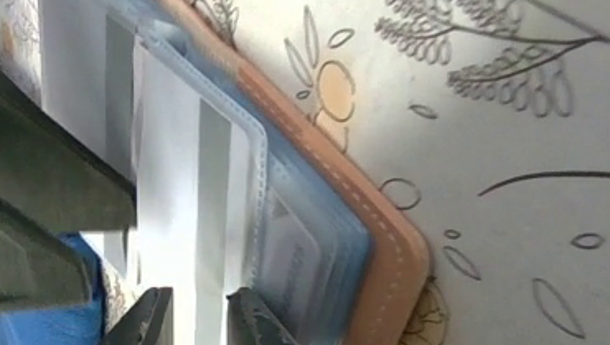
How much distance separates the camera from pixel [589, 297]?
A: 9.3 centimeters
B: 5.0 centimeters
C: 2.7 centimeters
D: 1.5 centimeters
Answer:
A
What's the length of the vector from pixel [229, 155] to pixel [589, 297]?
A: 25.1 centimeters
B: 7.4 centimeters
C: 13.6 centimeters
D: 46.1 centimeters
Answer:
B
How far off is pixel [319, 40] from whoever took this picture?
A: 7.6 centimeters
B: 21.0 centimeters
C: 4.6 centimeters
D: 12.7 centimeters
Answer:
D
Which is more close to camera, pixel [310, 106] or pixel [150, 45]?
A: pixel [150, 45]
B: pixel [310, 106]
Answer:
B
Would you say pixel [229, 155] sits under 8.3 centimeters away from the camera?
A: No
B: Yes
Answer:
A
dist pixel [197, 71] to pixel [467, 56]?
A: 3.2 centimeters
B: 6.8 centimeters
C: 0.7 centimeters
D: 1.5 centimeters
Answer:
B
